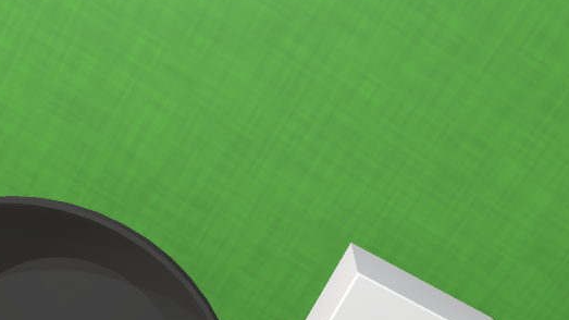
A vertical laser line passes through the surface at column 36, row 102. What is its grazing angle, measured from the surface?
Roughly 90 degrees
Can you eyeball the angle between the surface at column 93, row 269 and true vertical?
Roughly 89 degrees
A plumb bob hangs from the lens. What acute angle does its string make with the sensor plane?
Roughly 82 degrees
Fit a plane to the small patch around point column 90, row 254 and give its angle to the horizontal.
Roughly 30 degrees
